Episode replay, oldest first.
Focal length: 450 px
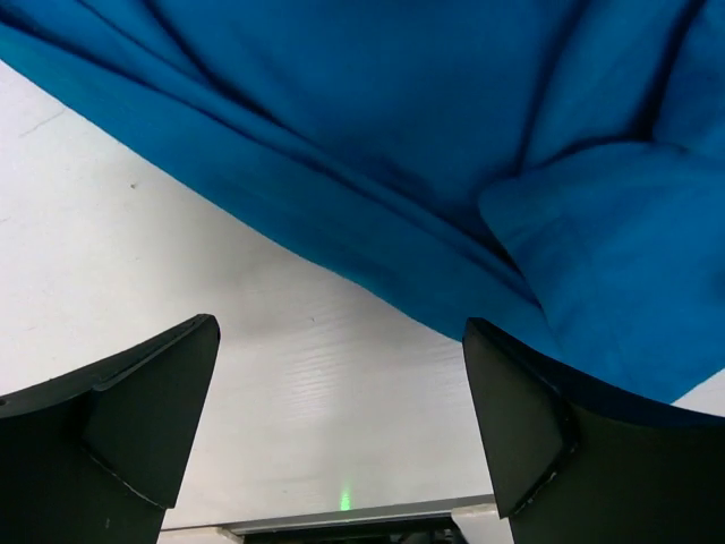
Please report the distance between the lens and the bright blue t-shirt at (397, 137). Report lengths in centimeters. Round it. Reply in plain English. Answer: About 13 centimeters from the camera.
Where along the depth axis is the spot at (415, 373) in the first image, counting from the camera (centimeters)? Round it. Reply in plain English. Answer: I'd say 21 centimeters.
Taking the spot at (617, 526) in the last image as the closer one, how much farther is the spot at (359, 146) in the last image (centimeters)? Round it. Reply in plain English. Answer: I'd say 7 centimeters.
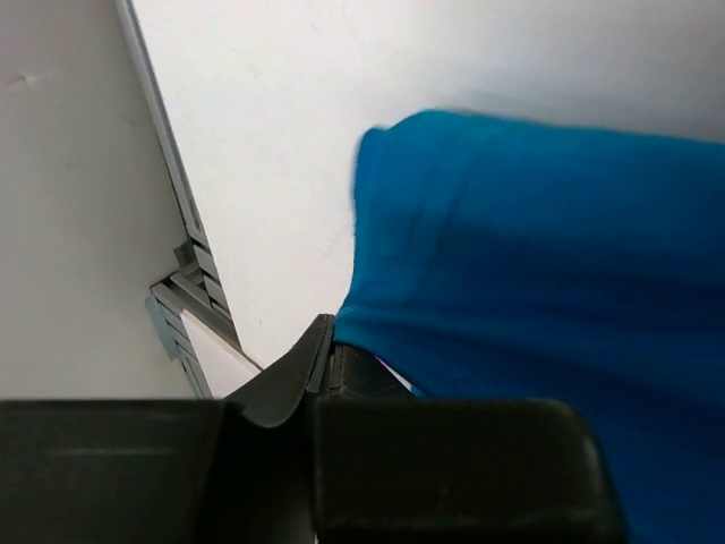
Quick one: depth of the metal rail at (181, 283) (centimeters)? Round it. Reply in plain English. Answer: 40 centimeters, roughly.
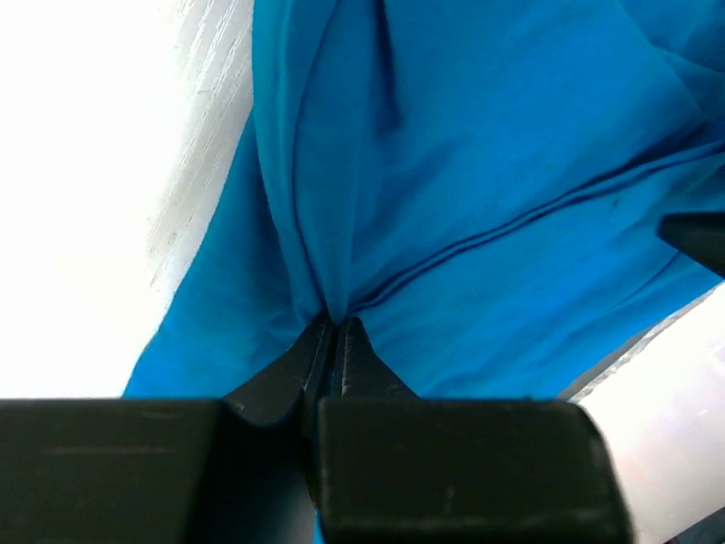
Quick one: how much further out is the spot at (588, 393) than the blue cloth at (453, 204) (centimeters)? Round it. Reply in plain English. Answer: 12 centimeters farther.
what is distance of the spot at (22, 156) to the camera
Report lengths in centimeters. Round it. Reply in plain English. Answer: 10 centimeters from the camera.
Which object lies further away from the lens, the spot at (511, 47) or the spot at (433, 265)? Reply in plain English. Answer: The spot at (433, 265) is the farther one.
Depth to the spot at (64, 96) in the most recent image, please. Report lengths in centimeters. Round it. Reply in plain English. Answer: Approximately 10 centimeters.
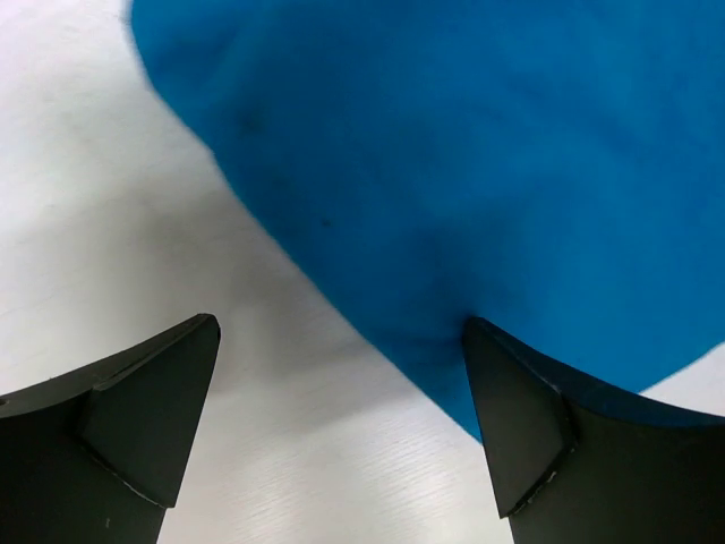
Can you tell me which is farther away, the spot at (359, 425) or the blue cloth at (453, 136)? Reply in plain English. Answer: The spot at (359, 425) is the farther one.
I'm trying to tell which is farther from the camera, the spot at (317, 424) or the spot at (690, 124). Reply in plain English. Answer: It would be the spot at (317, 424).
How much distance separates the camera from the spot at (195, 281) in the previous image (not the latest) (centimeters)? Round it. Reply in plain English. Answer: Close to 13 centimeters.
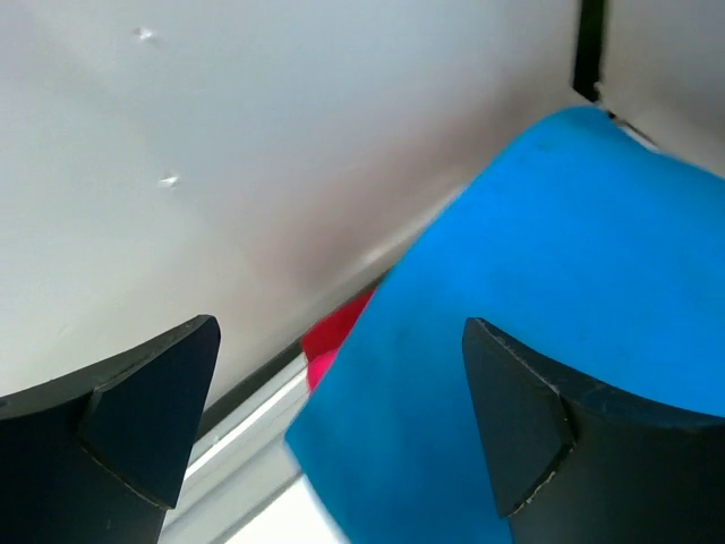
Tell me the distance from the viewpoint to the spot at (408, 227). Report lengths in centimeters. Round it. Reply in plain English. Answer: The depth is 30 centimeters.
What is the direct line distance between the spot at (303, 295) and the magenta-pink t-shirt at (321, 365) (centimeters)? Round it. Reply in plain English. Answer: ~7 centimeters
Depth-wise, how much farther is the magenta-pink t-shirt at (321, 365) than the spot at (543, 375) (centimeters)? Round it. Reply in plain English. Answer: I'd say 15 centimeters.
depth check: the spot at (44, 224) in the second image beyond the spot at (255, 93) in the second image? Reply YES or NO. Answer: YES
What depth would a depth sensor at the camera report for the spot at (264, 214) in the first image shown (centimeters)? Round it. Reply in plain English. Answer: The spot at (264, 214) in the first image shown sits about 15 centimeters away.
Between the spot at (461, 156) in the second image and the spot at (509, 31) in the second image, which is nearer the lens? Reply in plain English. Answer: The spot at (509, 31) in the second image is nearer.
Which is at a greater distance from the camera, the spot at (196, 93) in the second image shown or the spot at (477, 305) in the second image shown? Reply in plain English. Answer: The spot at (196, 93) in the second image shown is more distant.
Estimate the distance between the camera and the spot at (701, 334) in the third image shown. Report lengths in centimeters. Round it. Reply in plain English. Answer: Somewhere near 26 centimeters.
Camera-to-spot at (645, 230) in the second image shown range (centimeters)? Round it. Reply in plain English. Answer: Close to 9 centimeters.
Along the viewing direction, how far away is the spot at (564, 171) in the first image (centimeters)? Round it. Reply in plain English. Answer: 13 centimeters or so.
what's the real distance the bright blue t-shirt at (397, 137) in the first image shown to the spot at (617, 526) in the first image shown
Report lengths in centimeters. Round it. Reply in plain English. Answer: I get 11 centimeters.
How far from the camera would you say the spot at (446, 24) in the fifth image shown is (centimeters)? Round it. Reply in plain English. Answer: I'd say 18 centimeters.
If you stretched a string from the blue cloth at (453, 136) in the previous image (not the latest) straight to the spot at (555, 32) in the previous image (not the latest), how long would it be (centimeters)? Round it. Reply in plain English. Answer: It's about 4 centimeters.
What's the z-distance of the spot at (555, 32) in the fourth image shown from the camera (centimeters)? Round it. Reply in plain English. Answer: It's 13 centimeters away.
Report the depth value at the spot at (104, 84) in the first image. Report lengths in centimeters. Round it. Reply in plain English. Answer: 12 centimeters or so.
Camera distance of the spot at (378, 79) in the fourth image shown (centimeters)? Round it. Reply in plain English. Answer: Roughly 13 centimeters from the viewpoint.
